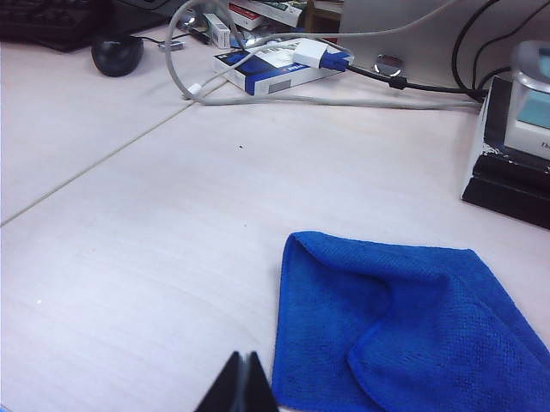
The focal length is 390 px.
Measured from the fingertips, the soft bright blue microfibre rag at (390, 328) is 17.5 cm away.
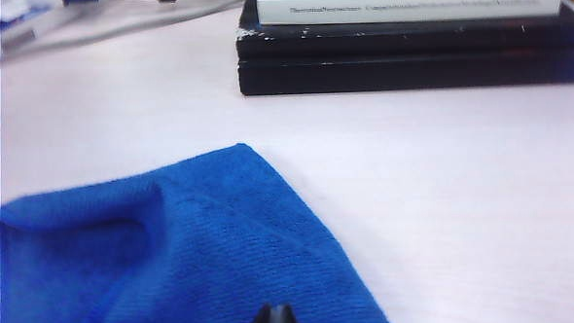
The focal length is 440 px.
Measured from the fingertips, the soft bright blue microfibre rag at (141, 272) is 14.9 cm away.
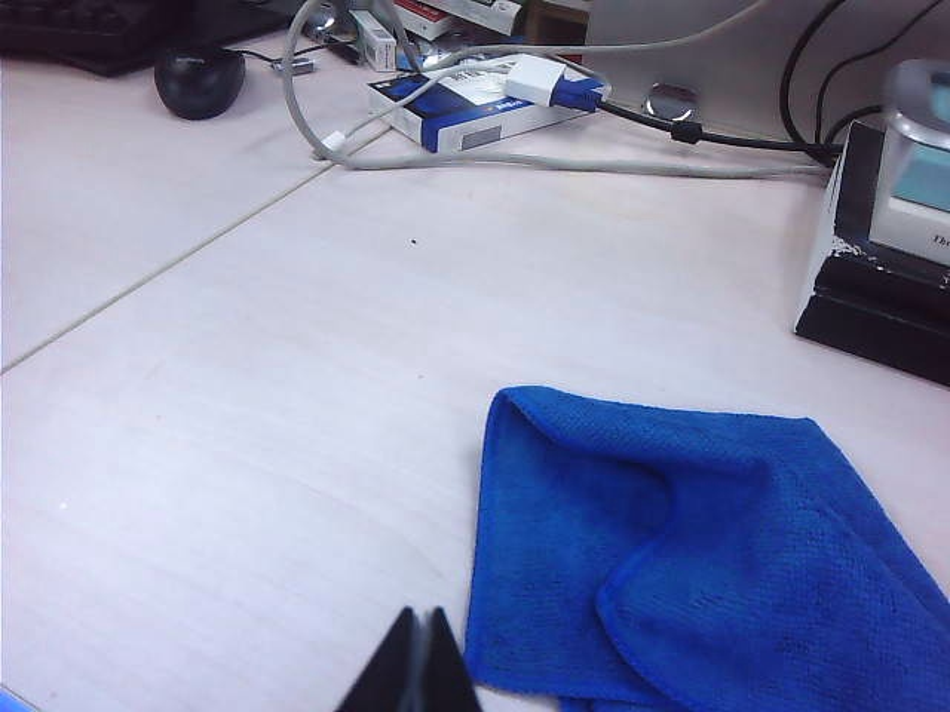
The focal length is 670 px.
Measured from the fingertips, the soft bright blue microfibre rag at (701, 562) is 16.5 cm away.
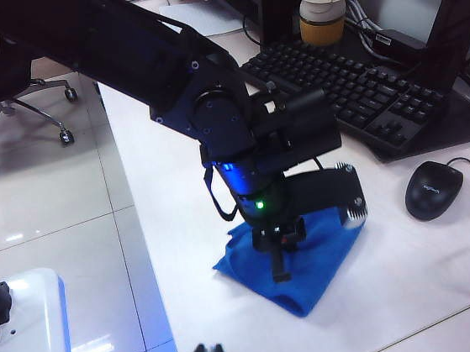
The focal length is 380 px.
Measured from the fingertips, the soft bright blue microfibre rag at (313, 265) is 38.5 cm away.
